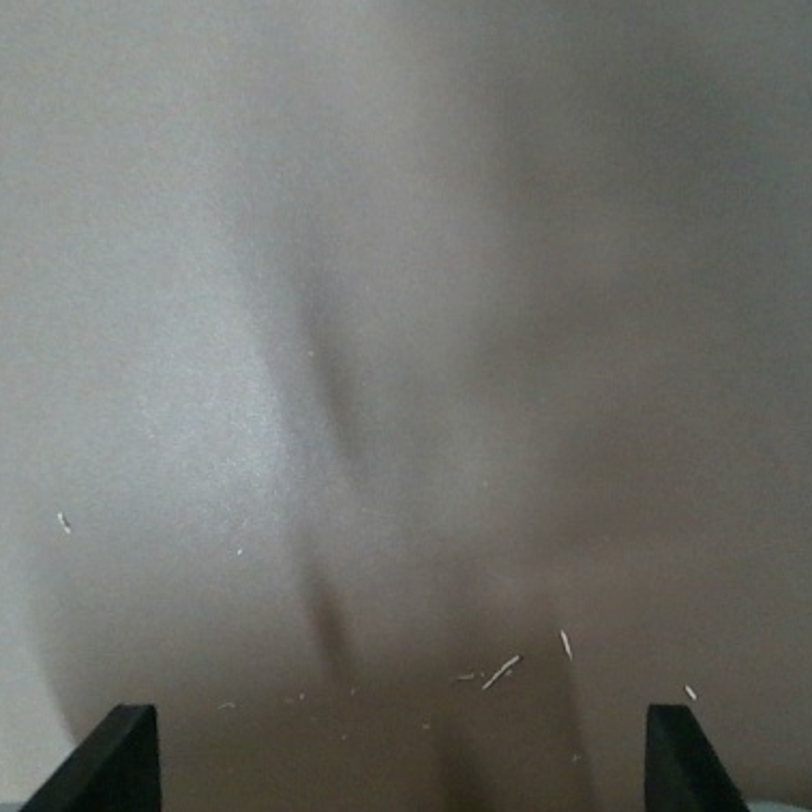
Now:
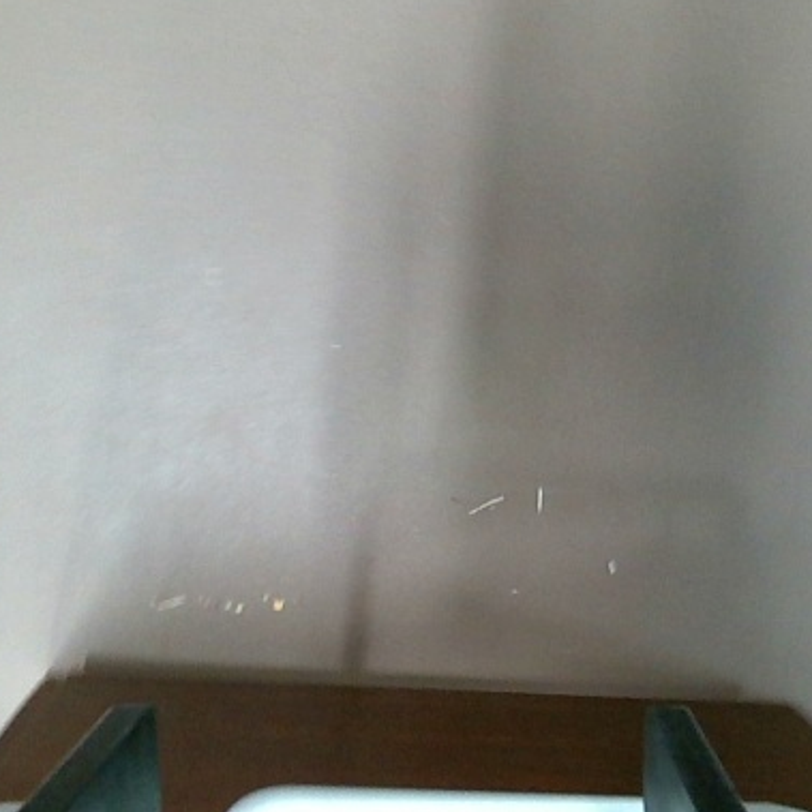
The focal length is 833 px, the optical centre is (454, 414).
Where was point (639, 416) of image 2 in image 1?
[661, 503]
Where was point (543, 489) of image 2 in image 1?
[566, 631]
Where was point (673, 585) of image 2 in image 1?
[780, 690]
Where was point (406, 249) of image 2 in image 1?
[280, 406]
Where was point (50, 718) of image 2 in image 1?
out of view
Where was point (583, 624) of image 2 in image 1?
hidden
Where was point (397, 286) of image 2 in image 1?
[287, 454]
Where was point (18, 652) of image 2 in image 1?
out of view
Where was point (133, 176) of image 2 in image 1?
out of view
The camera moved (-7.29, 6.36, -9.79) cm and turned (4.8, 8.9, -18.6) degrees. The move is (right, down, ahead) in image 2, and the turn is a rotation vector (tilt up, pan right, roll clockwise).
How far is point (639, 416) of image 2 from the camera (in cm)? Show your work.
In image 1: (661, 503)
Lens distortion: small
Without the rotation = (661, 503) rotated by (-4.8, -8.9, 18.6) degrees = (482, 611)
Shift in y = 611 - 416 = 195 px
Pixels from centre = 611 - 414 = 197 px
Depth = (focal length * move down - pixels from centre * move ahead) / shift = (833 * 6.36 - 197 * (-9.79)) / 195 = (5297.88 - (-1928.63)) / 195 = 7226.51 / 195 = 37.1 cm
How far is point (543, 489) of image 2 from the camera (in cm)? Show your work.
In image 1: (566, 631)
Lens distortion: small
Without the rotation = (566, 631) rotated by (-4.8, -8.9, 18.6) degrees = (351, 710)
Shift in y = 710 - 489 = 221 px
Pixels from centre = 710 - 414 = 296 px
Depth = (focal length * move down - pixels from centre * move ahead) / shift = (833 * 6.36 - 296 * (-9.79)) / 221 = (5297.88 - (-2897.84)) / 221 = 8195.72 / 221 = 37.1 cm
